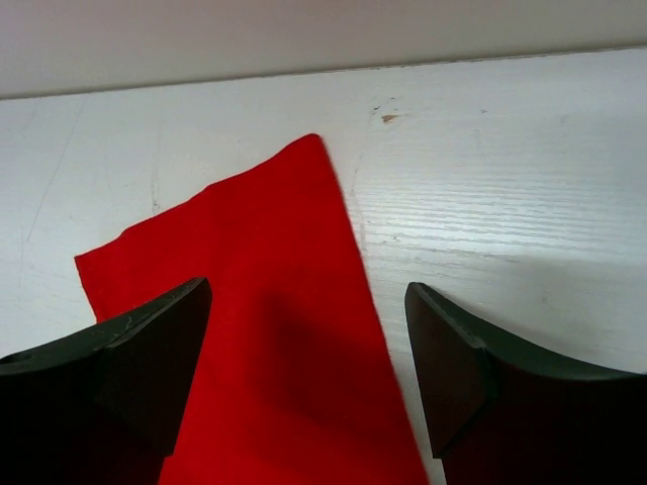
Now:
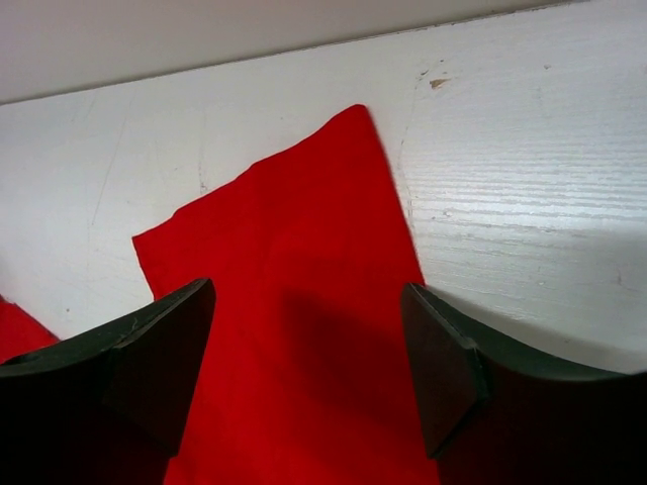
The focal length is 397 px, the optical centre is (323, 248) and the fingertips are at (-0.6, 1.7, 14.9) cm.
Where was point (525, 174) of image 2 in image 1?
[465, 204]
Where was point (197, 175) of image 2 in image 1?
[150, 193]
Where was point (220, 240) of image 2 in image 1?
[172, 261]
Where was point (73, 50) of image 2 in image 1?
[16, 57]
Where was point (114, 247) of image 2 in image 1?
[53, 265]
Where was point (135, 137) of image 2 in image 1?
[82, 152]
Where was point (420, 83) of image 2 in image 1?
[372, 117]
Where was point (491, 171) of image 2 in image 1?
[436, 200]
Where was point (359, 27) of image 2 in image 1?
[316, 62]
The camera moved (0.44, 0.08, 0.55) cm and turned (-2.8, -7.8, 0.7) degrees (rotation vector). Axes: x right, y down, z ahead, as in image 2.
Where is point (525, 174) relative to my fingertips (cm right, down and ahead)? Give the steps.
Match in image 1: (465, 204)
Lens distortion: small
With the camera's turn undone = (465, 204) rotated by (2.8, 7.8, -0.7) degrees = (530, 179)
Parallax in x = 530 - 525 = 5 px, too small to triangulate
Estimated depth ≈ 13.1 cm
Right of the camera = (x - centre x) * depth / focal length = (525 - 323) * 13.1 / 397 = 6.7 cm
Down from the camera = (y - centre y) * depth / focal length = (174 - 248) * 13.1 / 397 = -2.4 cm
From the fingertips = (right, down, depth) - fingertips = (6.7, -2.4, 13.1) - (-0.6, 1.7, 14.9) = (7.3, -4.1, -1.8) cm
Between the fingers? no
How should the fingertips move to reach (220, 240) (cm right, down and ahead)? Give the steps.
Match in image 1: (172, 261)
Lens distortion: small
With the camera's turn undone = (172, 261) rotated by (2.8, 7.8, -0.7) degrees = (231, 243)
Parallax in x = 231 - 220 = 11 px
Pixels from centre = 231 - 323 = -92 px
Depth = (focal length * move right - pixels from centre * move ahead) / parallax = (397 * 0.44 - (-92) * 0.55) / 11 = (174.68 - (-50.6)) / 11 = 225.28 / 11 = 20.5 cm
Right of the camera = (x - centre x) * depth / focal length = (220 - 323) * 20.5 / 397 = -5.3 cm
Down from the camera = (y - centre y) * depth / focal length = (240 - 248) * 20.5 / 397 = -0.4 cm
From the fingertips = (right, down, depth) - fingertips = (-5.3, -0.4, 20.5) - (-0.6, 1.7, 14.9) = (-4.7, -2.1, 5.6) cm
Between the fingers? no
